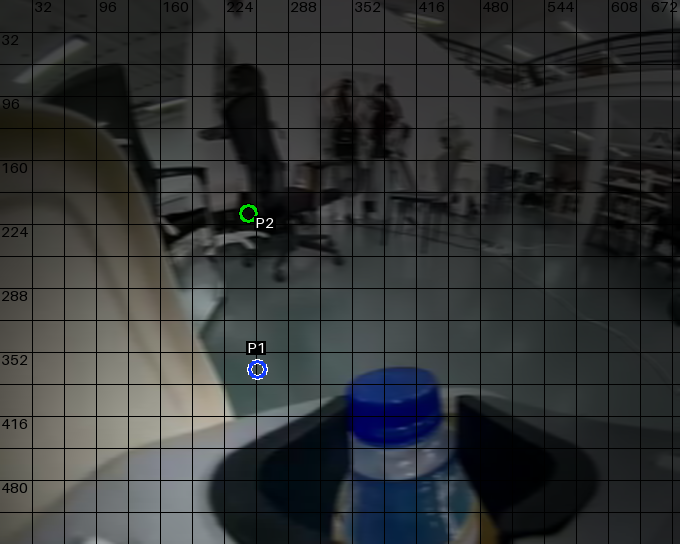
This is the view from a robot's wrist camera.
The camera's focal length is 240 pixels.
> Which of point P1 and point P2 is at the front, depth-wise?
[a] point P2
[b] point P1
b
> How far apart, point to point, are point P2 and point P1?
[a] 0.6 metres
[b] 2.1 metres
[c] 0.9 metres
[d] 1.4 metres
c
